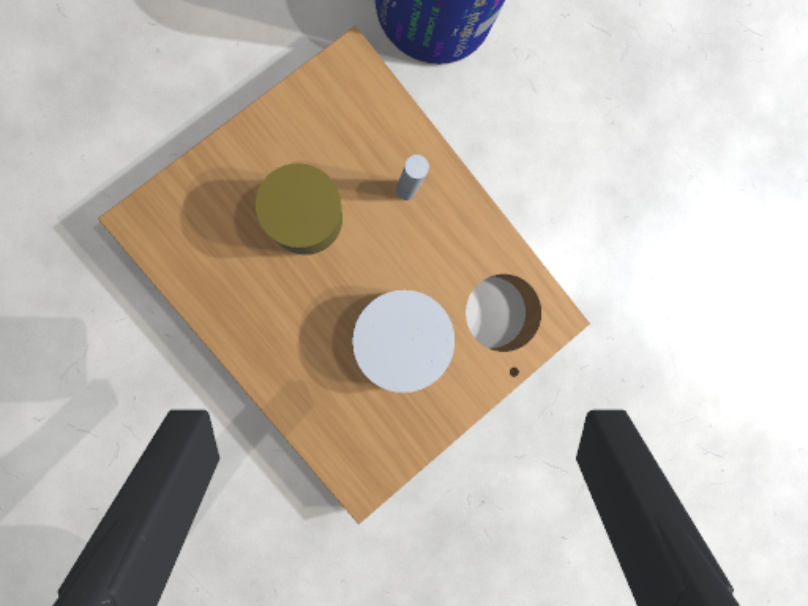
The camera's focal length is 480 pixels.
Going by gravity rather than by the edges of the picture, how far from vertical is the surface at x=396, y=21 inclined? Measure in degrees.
0
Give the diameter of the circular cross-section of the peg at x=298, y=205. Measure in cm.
4.1
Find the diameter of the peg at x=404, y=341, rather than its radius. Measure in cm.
5.2
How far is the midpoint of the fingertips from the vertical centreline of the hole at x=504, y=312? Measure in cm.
8.0
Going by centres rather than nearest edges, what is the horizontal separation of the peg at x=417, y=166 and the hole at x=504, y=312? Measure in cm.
8.9
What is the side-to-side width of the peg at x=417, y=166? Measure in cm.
1.1
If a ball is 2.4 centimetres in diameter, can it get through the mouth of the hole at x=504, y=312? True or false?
True.
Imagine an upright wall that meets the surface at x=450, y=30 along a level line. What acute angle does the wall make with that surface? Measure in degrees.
0
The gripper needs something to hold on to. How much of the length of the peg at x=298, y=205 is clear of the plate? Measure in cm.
3.3
